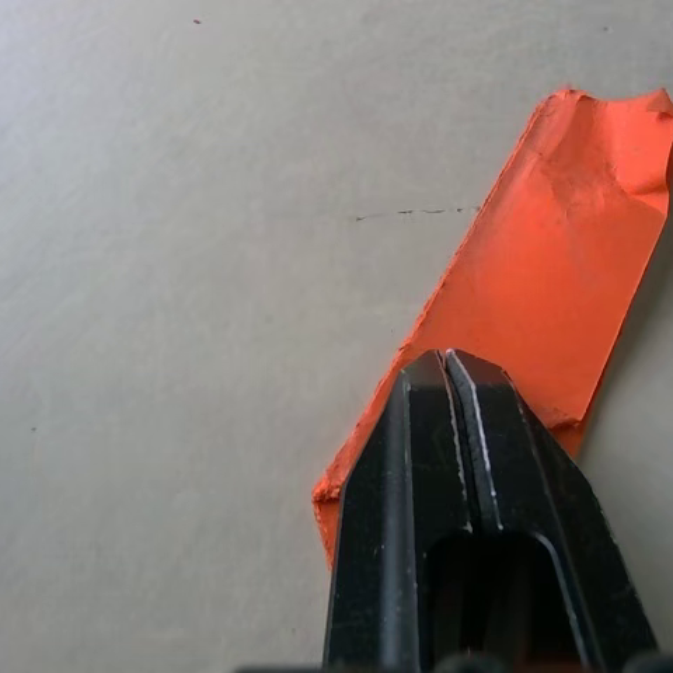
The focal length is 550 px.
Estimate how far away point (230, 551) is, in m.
0.096
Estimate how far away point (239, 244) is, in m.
0.126
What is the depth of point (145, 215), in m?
0.132
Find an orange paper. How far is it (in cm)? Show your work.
Position in the image: (548, 300)
Edges: (434, 291), (597, 387)
Apparent span = sqrt((597 - 434)^2 + (387 - 291)^2) = 189 px
Physical span ≈ 3.7 cm
Depth = focal length * physical span / apparent span = 550 * 3.7 / 189 = 10.8 cm
